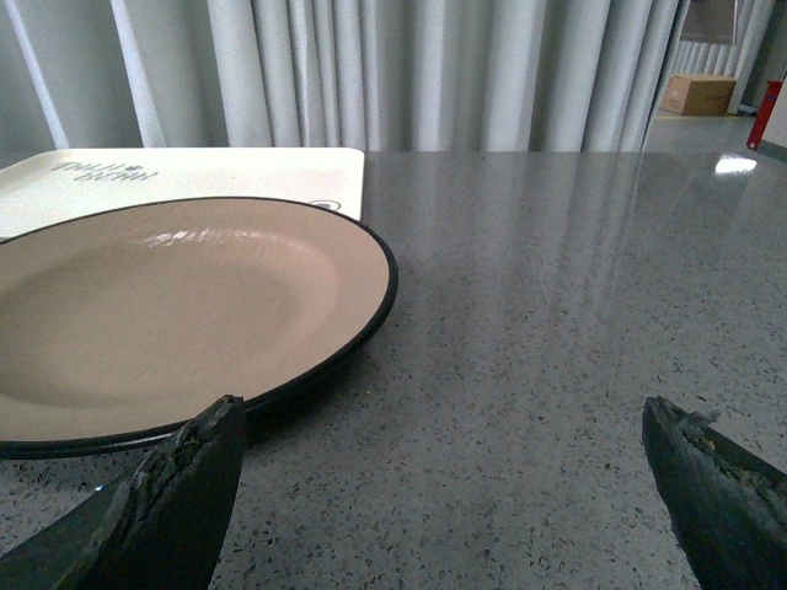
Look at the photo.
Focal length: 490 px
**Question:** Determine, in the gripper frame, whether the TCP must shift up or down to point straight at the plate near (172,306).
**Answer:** Down

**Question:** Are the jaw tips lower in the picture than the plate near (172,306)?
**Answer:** Yes

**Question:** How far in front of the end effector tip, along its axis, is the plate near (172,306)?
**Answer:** ~16.5 centimeters

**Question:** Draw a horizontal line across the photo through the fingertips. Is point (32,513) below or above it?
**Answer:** Below

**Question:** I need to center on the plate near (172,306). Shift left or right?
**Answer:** Left

